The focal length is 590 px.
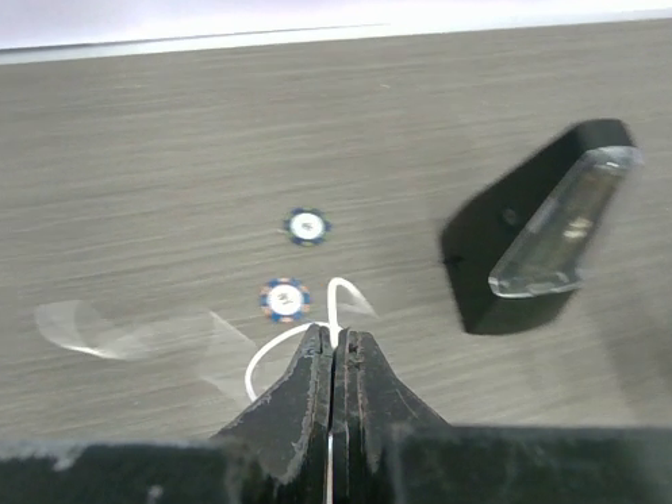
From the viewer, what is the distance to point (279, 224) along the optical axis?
531 millimetres

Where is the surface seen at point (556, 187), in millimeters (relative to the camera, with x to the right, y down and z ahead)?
(145, -43, 380)

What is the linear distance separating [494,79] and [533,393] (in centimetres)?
35.6

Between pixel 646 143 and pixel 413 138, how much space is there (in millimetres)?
269

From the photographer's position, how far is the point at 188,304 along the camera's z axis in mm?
484

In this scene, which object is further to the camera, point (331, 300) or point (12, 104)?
point (12, 104)

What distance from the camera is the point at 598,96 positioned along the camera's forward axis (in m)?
0.66

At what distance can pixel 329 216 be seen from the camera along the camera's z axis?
540 millimetres

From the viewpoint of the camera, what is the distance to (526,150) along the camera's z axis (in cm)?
61.0

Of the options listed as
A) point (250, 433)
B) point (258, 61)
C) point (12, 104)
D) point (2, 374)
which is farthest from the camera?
point (258, 61)

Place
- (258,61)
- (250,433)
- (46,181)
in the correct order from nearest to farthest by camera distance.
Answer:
(250,433), (46,181), (258,61)

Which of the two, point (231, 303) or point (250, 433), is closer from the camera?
point (250, 433)

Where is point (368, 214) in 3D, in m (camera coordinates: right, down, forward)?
(0.031, -0.035, 0.548)

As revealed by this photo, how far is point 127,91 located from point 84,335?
25.3 centimetres

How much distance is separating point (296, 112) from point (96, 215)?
0.710ft

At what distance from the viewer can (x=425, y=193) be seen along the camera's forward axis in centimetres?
56.7

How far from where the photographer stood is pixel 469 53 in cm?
66.8

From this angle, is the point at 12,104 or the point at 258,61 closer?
the point at 12,104

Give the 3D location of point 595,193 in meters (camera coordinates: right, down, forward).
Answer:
(0.170, -0.038, 0.376)

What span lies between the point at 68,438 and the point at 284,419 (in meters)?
0.40

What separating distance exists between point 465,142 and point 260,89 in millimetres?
218

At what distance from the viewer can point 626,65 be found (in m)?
0.69

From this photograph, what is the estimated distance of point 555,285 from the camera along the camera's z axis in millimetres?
459
